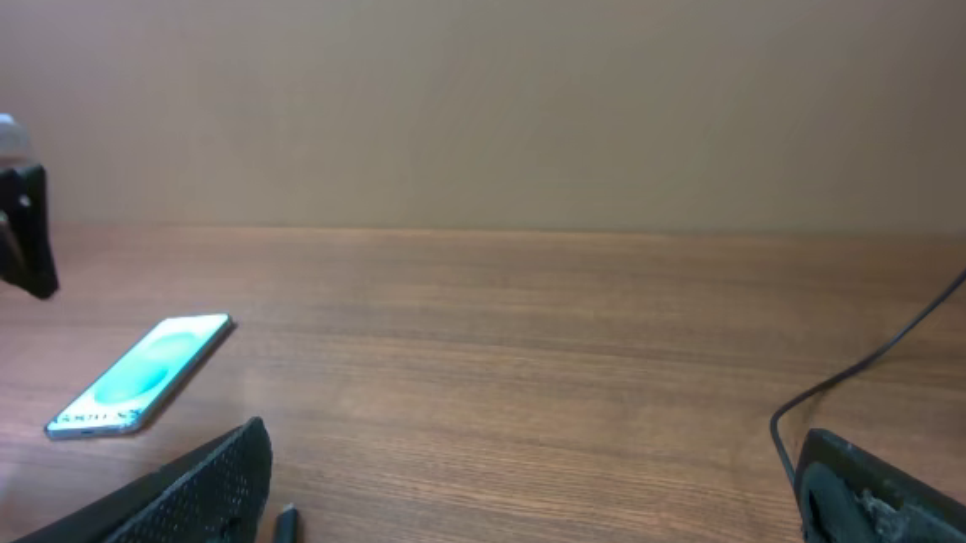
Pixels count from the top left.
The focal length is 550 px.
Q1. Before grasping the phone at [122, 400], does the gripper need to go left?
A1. yes

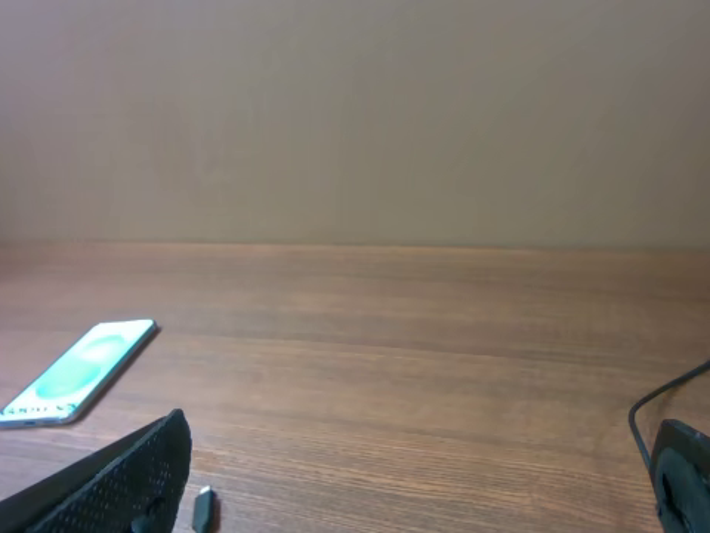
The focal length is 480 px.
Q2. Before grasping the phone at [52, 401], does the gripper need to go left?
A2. yes

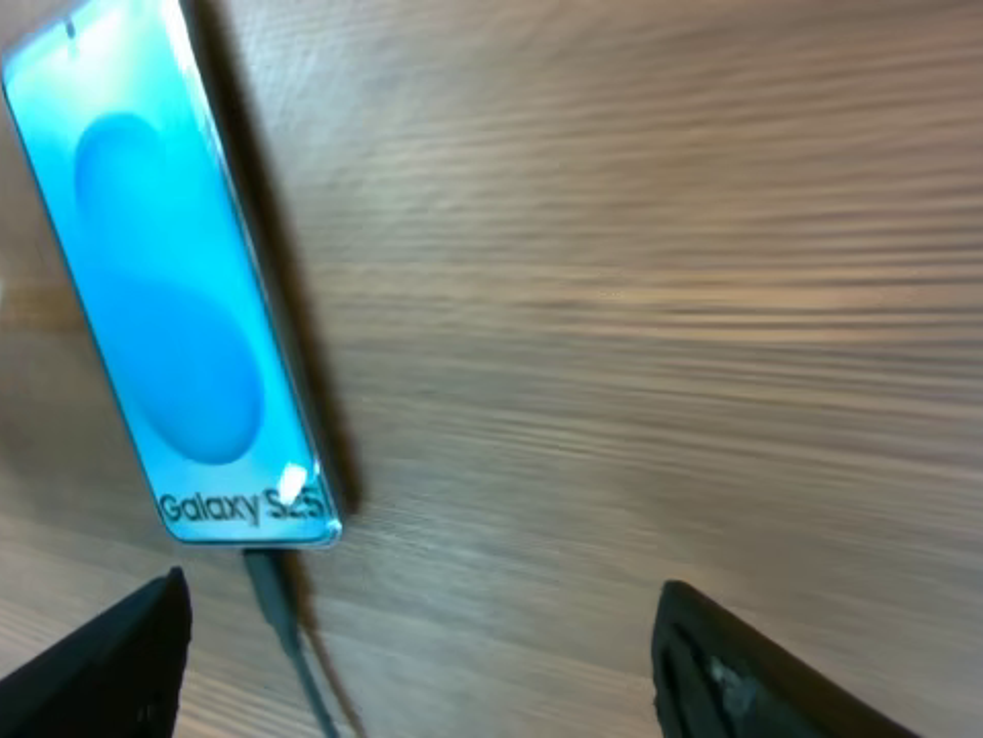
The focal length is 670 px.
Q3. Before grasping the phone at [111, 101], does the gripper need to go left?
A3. yes

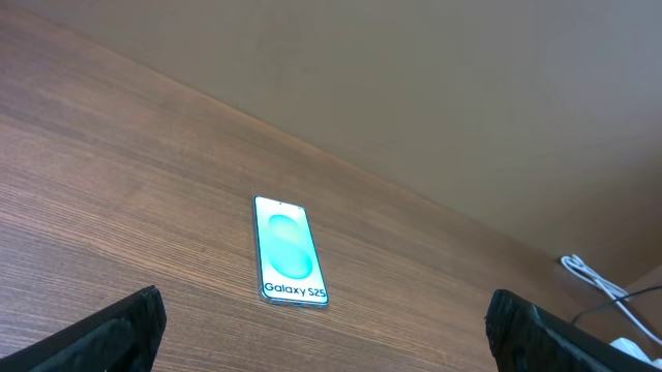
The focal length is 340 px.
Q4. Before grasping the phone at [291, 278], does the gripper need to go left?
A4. yes

